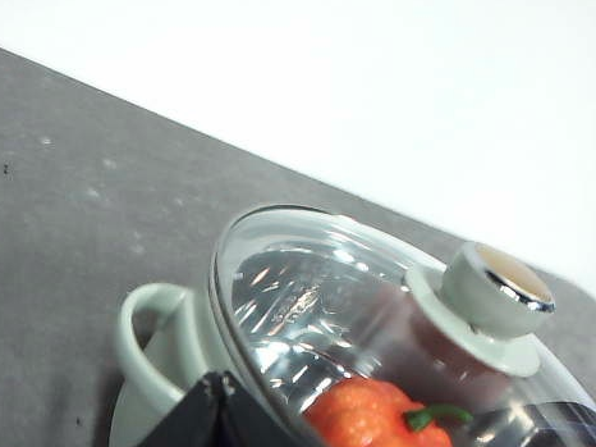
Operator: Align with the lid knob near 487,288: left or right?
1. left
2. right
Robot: 2
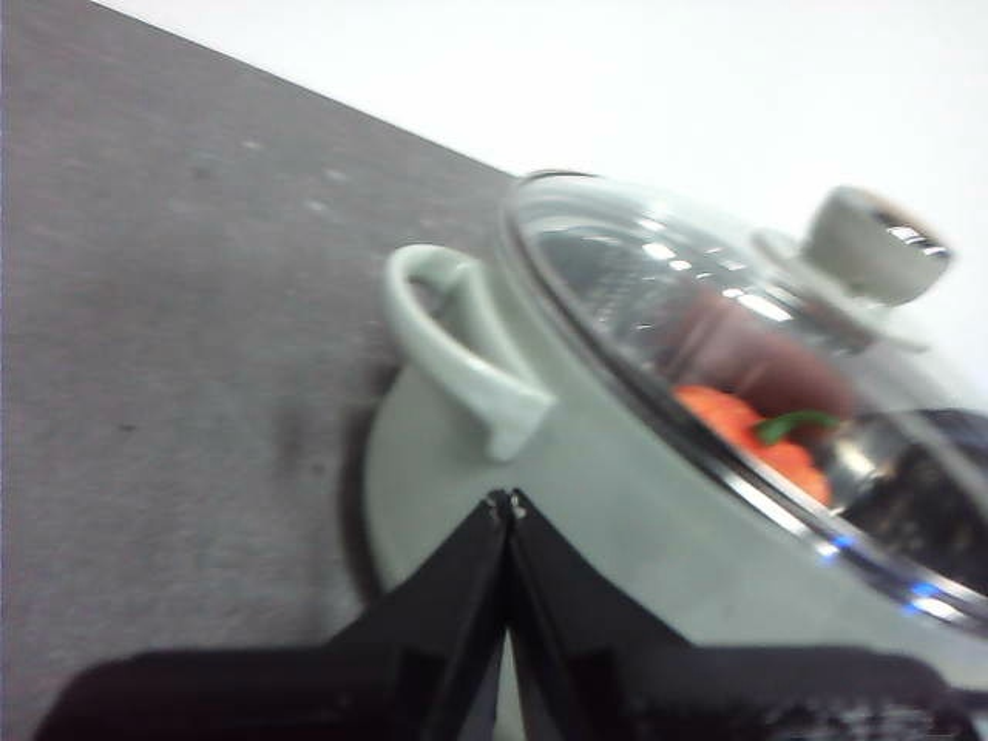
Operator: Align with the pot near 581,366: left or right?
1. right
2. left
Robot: 1
